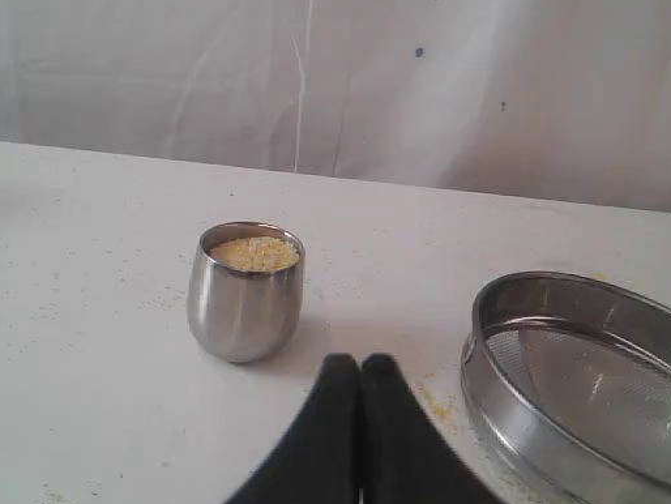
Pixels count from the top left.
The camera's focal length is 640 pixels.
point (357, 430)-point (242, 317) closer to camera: point (357, 430)
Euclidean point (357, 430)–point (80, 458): 302 millimeters
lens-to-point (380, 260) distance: 585 millimeters
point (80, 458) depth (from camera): 347 millimeters
